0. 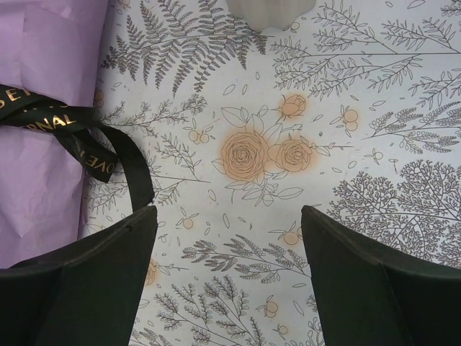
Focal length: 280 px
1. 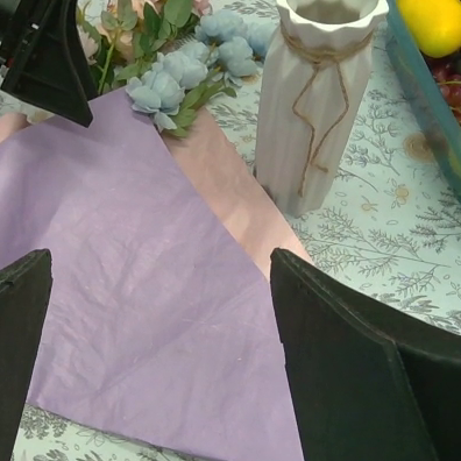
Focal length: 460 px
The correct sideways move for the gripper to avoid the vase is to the left.
